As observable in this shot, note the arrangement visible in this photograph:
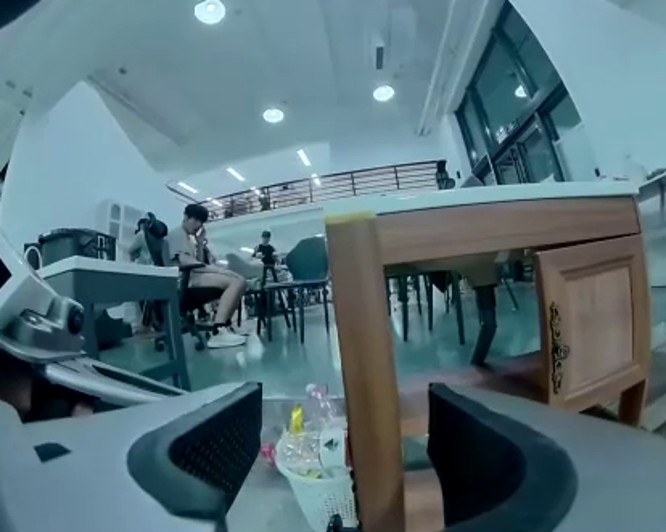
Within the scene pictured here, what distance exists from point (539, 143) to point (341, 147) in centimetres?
496.7

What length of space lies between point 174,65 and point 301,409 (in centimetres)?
633.6

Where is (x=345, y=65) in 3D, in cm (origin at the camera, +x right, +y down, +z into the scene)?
(21.8, -437.0, 432.3)

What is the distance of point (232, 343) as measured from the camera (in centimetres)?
174.0

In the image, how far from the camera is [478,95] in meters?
4.029

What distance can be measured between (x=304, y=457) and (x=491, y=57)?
5.934 m

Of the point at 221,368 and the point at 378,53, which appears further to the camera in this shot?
the point at 378,53

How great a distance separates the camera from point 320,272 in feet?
6.337

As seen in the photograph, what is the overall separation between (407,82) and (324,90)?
204.4 cm

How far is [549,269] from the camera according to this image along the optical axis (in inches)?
11.22

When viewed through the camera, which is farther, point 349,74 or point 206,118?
point 206,118

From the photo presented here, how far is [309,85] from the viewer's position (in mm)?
4872

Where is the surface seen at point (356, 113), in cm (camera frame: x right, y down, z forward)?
(61.0, -420.6, 594.1)

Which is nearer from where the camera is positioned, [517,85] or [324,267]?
[324,267]

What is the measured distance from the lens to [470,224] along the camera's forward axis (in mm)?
304

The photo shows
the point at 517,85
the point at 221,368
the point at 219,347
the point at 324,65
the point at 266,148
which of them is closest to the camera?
the point at 221,368

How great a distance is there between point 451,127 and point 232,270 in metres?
5.988

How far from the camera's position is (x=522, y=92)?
273.7cm

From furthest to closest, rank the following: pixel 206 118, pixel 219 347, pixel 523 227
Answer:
pixel 206 118 → pixel 219 347 → pixel 523 227

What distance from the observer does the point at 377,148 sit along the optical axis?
247.83 inches

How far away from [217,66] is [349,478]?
635.0 cm

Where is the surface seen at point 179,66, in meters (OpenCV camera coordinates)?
(-3.263, -4.132, 3.693)

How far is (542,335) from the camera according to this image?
0.983ft
